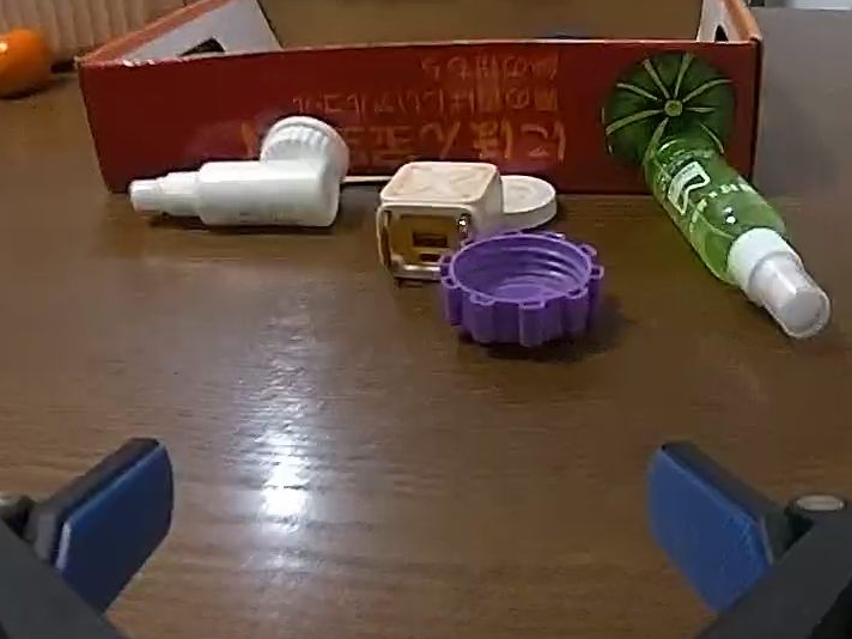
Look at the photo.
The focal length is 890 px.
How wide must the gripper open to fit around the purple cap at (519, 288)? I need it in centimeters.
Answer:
~5.2 cm
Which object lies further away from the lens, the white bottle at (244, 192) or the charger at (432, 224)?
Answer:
The white bottle
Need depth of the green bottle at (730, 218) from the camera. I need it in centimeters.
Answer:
~29.6 cm
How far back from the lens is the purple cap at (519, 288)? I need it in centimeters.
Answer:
~28.9 cm
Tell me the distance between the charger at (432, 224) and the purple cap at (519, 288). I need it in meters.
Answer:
~0.049 m
